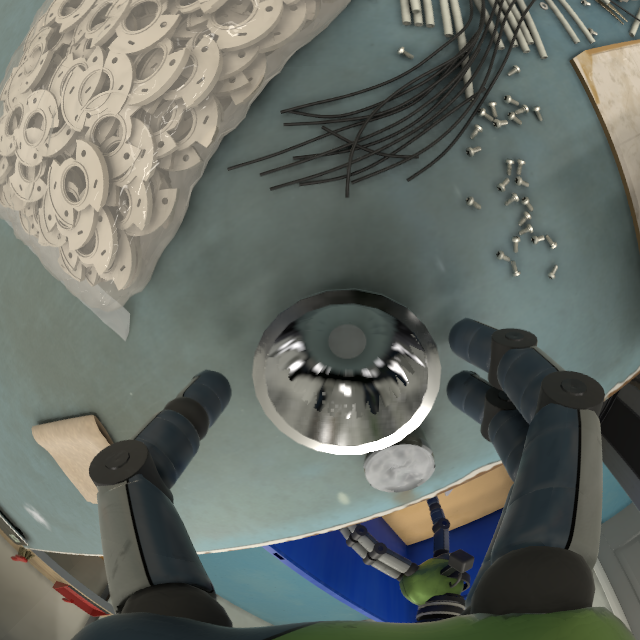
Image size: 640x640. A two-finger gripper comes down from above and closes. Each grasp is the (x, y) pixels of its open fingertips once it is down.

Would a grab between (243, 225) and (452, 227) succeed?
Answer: No

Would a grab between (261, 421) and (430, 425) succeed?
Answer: No

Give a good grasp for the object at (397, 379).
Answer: [[252, 348], [442, 350]]

